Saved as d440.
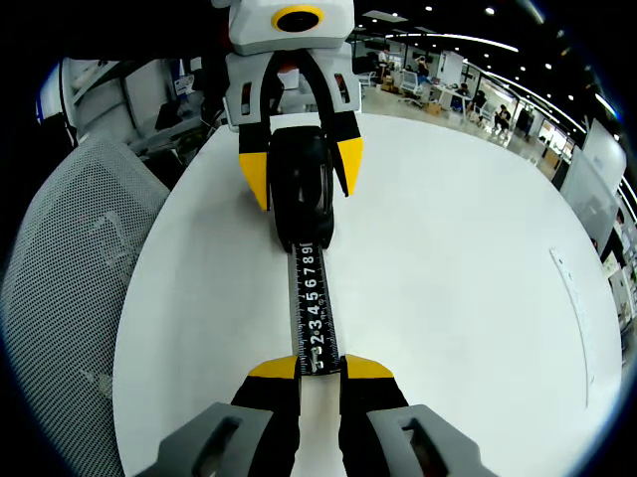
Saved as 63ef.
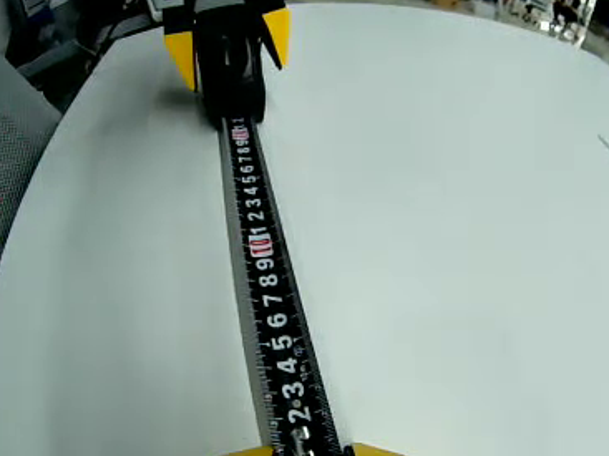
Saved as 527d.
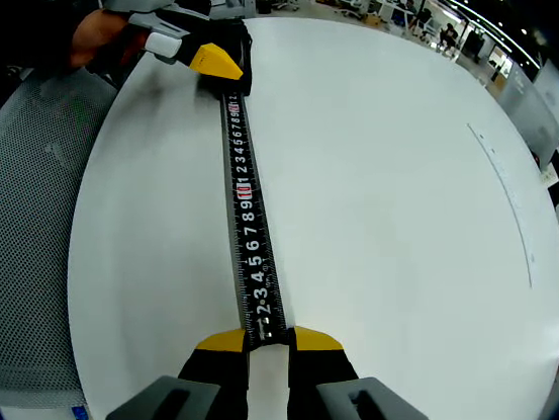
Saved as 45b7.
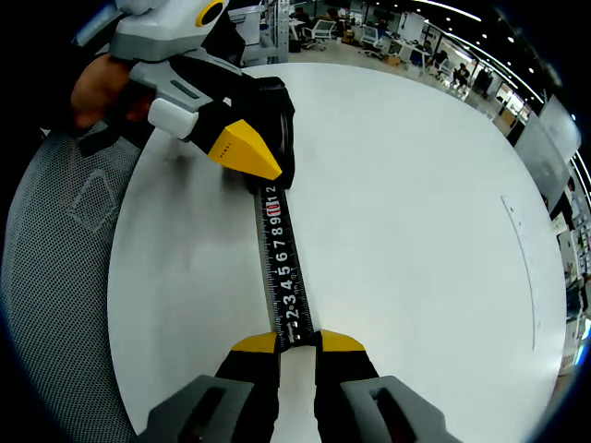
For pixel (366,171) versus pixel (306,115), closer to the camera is pixel (366,171).
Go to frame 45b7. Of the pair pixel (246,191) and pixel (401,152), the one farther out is pixel (401,152).
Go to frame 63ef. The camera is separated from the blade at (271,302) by 15.1 cm.
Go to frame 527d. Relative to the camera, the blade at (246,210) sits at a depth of 13.5 cm.
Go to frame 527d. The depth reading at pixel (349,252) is 14.8 cm.
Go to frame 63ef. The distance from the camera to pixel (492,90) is 30.8 cm.
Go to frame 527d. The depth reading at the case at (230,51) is 17.2 cm.
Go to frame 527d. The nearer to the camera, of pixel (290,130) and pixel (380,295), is pixel (380,295).
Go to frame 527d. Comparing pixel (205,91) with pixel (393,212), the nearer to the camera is pixel (393,212).
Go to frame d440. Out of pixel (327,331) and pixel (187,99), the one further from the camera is pixel (187,99).
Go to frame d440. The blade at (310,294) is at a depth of 14.3 cm.
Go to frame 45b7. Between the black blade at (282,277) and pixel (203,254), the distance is 7.3 cm.
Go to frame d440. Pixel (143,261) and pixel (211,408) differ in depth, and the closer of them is pixel (211,408).
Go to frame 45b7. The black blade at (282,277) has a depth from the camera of 12.2 cm.
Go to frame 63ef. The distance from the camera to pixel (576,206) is 20.6 cm.
